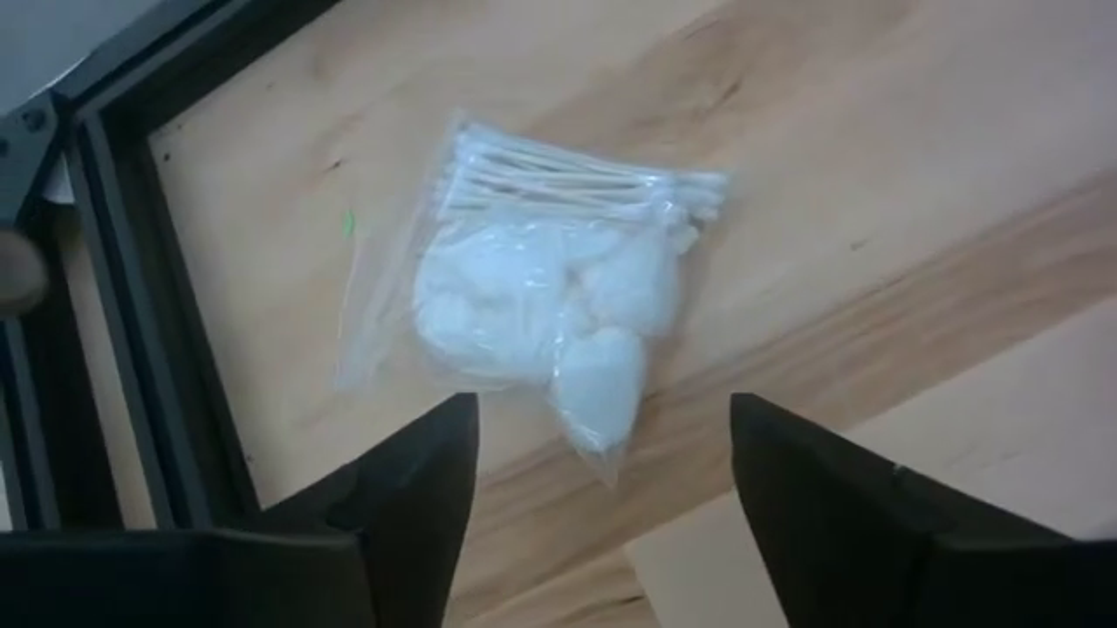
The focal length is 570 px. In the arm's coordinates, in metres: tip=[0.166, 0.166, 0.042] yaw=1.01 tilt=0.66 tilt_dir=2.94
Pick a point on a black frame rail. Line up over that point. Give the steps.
Black frame rail: at (121, 299)
Spot straight below the gripper: (650, 435)
Offset right in the image ≈ -0.182 m
Offset up in the image ≈ 0.050 m
Image right, in the arm's axes = (cos(yaw), sin(yaw)) = (cos(1.01), sin(1.01)) = (0.532, 0.847)
Image up, in the arm's axes = (-sin(yaw), cos(yaw)) = (-0.847, 0.532)
Move = offset right × image right + offset up × image up = -0.182 × (0.532, 0.847) + 0.050 × (-0.847, 0.532) = (-0.139, -0.128) m
New position = tip + move = (0.166, 0.166) + (-0.139, -0.128) = (0.027, 0.038) m
Distance to move = √((-0.139)² + (-0.128)²) = 0.189 m
Lined up already (within 0.02 m)? 0.189 ≥ 0.02, so no
